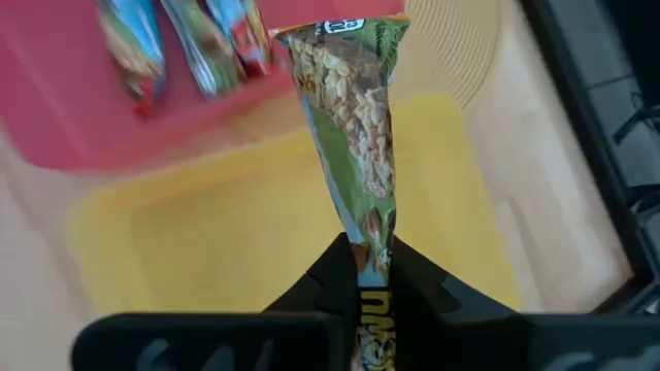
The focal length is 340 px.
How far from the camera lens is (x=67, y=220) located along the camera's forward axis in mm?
221

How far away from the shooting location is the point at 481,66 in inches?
13.36

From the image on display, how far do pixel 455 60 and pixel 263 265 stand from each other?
26.5 centimetres

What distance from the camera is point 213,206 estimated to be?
25.0 cm

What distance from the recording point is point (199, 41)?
23.3cm

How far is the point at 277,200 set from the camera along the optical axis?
0.265 meters

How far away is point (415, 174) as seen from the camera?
0.940ft

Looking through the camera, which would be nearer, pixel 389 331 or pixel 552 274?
pixel 389 331

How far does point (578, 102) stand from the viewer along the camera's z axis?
14.53 inches

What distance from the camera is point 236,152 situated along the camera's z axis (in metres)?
0.259

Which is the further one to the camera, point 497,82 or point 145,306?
point 497,82

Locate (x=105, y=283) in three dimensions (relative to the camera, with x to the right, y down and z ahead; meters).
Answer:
(-0.153, 0.065, 0.224)

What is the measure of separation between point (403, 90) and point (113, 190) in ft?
0.816

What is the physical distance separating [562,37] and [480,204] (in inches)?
9.51

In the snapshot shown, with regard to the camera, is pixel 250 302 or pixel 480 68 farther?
pixel 480 68

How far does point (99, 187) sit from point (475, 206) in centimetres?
28.7

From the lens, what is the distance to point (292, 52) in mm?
79

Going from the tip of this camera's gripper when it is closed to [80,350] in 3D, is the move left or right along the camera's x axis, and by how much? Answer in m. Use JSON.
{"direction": "left", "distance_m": 0.038}

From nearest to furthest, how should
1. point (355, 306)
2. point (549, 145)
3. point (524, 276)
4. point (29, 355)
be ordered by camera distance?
point (355, 306)
point (29, 355)
point (524, 276)
point (549, 145)

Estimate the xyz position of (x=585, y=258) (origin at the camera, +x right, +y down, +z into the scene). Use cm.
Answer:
(27.8, 7.8, 36.3)

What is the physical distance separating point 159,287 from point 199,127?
119 mm

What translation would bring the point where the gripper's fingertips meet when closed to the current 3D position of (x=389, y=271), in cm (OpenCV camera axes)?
(0.3, 0.2, -2.8)

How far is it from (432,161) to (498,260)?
97 mm

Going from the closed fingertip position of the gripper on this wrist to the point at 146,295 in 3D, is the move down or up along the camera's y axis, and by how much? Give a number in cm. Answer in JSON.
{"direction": "down", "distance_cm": 5.7}

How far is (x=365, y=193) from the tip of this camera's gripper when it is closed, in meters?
0.035

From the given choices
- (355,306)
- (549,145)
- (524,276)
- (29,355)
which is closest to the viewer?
(355,306)

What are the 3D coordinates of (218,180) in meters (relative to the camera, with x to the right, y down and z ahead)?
(-0.086, -0.005, 0.253)
